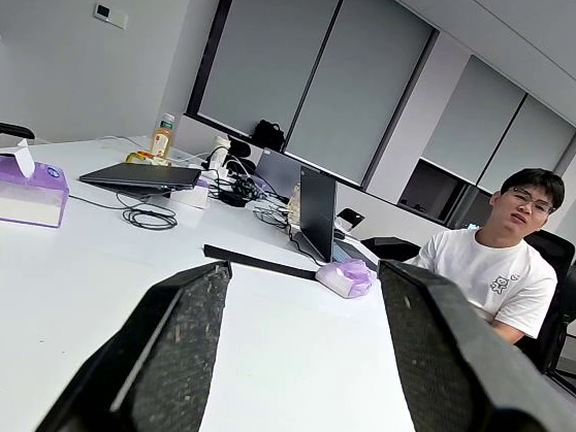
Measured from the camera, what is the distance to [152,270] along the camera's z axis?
459 mm

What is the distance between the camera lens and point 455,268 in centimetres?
120.3

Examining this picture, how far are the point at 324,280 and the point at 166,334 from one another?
64.8 centimetres

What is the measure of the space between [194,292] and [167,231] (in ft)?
1.980

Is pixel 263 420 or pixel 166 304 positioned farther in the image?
pixel 263 420

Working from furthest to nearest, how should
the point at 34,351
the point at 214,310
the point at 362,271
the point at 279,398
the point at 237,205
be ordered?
the point at 237,205 > the point at 362,271 > the point at 279,398 > the point at 34,351 > the point at 214,310

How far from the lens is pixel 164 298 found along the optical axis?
6.8 centimetres

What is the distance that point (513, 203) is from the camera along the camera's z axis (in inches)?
40.63

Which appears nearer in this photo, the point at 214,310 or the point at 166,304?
the point at 166,304

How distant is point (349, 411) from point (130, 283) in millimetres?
314

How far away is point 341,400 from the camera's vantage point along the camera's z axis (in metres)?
0.342

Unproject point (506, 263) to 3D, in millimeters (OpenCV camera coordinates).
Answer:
(788, 172, 1102)

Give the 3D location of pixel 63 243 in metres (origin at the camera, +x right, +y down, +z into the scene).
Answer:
(-0.306, 0.039, 0.437)

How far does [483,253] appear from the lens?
3.800 ft

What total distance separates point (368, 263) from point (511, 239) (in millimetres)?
516

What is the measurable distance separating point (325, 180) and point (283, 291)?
1.333 ft

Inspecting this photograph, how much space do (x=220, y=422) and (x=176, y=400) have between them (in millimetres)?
241

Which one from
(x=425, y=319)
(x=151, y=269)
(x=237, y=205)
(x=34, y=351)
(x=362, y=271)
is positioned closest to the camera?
(x=425, y=319)

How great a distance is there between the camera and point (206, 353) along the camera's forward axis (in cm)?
8.0

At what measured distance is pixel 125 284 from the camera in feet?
1.313

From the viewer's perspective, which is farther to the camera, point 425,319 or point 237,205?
point 237,205

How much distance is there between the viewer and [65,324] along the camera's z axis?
0.297m

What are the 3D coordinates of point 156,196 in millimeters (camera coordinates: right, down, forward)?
(-342, -49, 836)
